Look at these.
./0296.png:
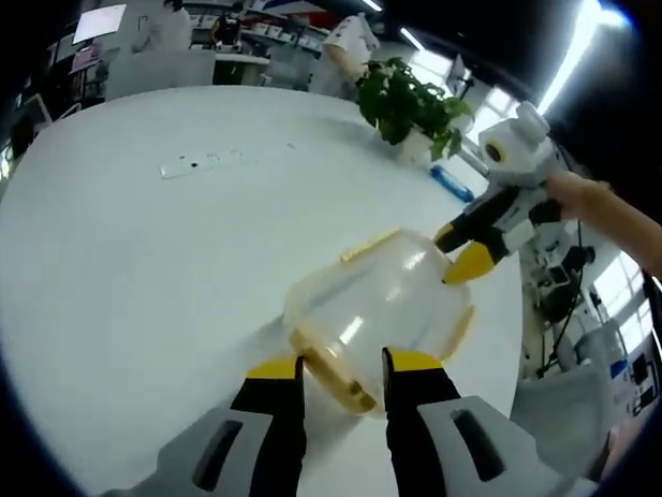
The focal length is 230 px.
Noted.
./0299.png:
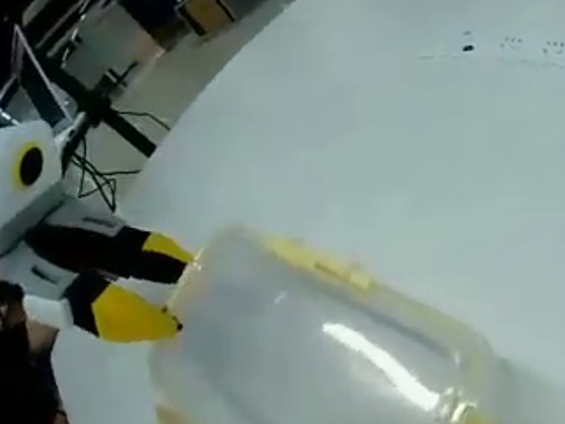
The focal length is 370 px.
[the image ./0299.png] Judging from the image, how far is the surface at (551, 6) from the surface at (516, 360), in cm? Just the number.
38.7

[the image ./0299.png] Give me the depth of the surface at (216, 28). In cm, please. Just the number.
422.0

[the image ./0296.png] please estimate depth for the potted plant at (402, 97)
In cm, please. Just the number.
47.8

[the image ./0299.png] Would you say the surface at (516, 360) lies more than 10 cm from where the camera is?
yes

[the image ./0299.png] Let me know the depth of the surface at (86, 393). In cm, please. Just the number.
39.0

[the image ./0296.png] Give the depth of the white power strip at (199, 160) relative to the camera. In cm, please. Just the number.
29.1

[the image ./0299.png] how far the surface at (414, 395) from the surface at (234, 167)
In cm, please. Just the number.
32.6

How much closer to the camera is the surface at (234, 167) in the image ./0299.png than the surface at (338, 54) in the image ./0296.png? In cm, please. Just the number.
49.9

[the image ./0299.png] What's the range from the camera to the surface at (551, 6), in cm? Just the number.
28.6

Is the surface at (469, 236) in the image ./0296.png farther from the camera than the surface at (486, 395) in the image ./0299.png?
yes

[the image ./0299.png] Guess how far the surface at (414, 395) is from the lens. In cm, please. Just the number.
13.9

